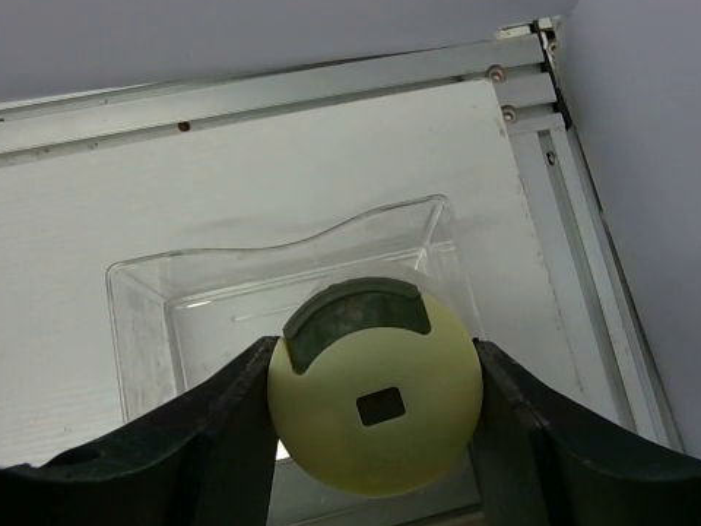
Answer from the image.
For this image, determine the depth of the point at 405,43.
Looks like 37.8cm.
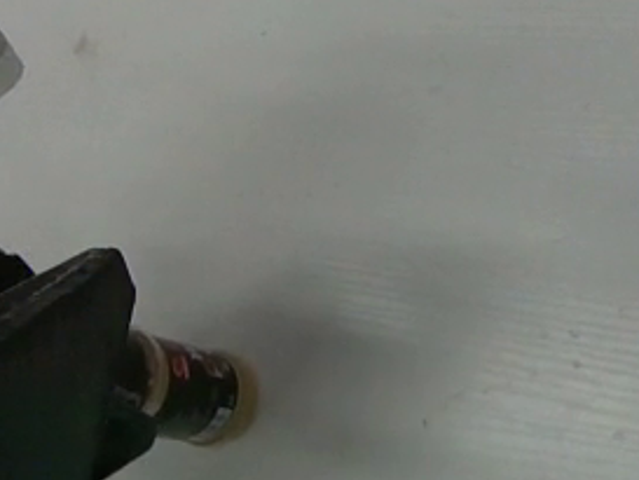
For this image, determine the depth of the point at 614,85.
Looks like 36.9cm.
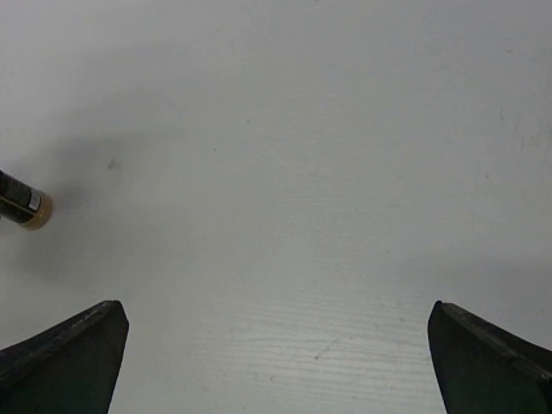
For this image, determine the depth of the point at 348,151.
Looks like 39.7cm.
